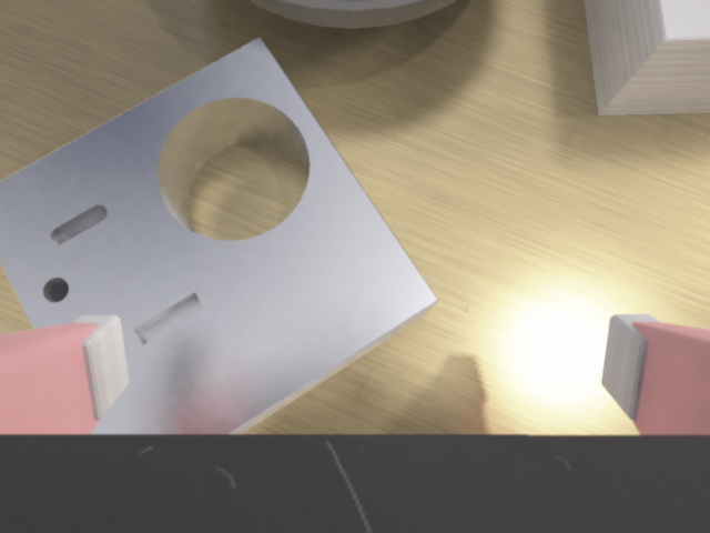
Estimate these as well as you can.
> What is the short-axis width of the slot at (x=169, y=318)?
5 mm
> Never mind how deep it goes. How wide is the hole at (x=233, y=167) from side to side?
46 mm
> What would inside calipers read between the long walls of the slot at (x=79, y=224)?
5 mm
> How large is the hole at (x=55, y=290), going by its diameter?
7 mm
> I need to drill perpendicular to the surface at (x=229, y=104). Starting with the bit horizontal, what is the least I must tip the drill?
0 deg
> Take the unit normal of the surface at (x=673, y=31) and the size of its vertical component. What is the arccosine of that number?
1 deg
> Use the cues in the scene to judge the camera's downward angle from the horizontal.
77 deg
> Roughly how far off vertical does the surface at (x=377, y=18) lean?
20 deg
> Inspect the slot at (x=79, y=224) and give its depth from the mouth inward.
10 mm
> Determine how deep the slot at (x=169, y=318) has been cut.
5 mm
